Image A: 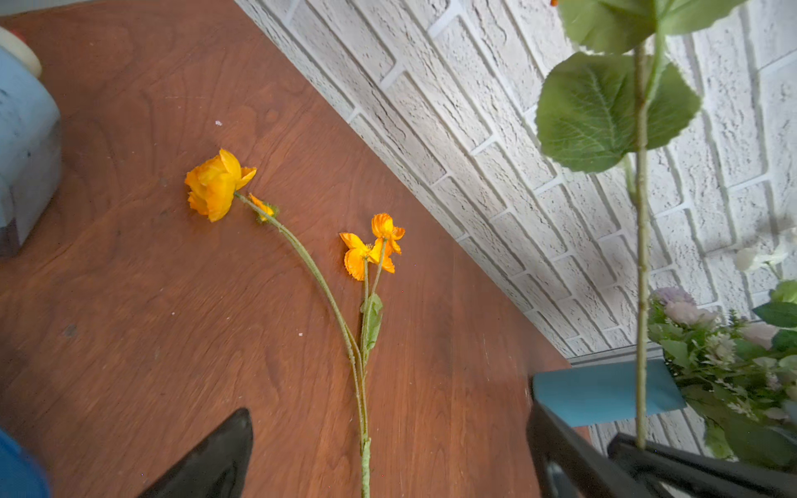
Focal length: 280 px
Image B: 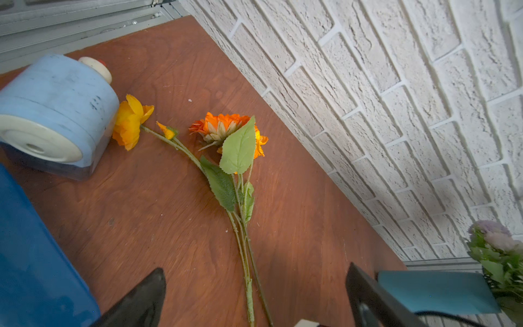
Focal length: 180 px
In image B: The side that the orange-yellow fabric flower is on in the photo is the left.
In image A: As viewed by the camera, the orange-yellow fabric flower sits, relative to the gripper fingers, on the left.
